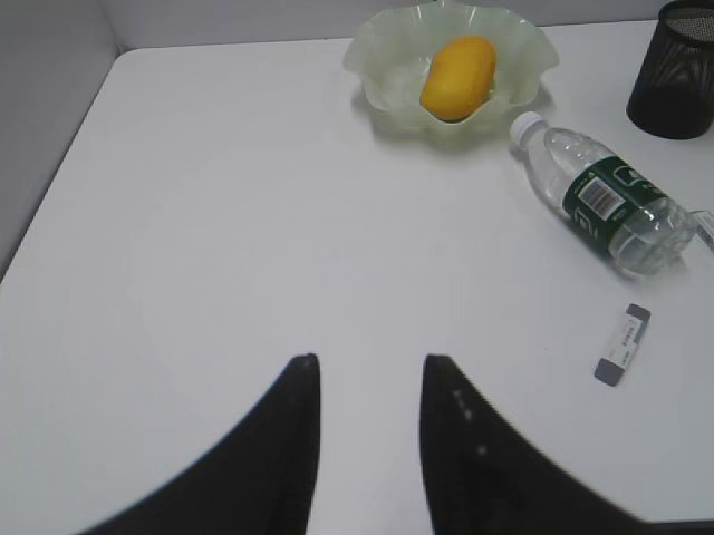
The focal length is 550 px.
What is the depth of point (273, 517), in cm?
6.9
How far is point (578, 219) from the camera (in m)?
0.441
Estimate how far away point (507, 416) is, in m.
0.360
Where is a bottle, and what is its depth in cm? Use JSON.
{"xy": [623, 212], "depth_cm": 40.5}
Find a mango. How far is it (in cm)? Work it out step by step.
Location: (454, 91)
Edges: (431, 68), (488, 87)
Span in the image = √((488 − 431)² + (87 − 68)²) = 60 px
True span ≈ 6.1 cm
Distance from the camera = focal length × true span ÷ span in the image = 550 × 6.1 ÷ 60 = 55.9 cm
